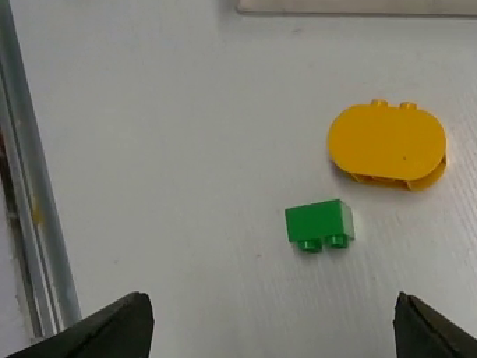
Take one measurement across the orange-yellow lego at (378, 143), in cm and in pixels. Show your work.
Actual size ≈ 6.3 cm
Edge pixels: (328, 139), (446, 150)
Size in the image = √((446 − 328)² + (150 − 139)²) = 119 px
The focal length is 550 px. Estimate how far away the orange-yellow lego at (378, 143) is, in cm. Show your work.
Depth = focal length × actual size ÷ size in the image = 550 × 6.3 ÷ 119 = 29.1 cm
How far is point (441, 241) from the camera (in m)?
0.307
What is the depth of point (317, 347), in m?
0.321
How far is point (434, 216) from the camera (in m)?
0.310
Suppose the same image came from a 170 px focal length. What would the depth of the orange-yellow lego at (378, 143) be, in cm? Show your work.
Depth = focal length × actual size ÷ size in the image = 170 × 6.3 ÷ 119 = 9.0 cm
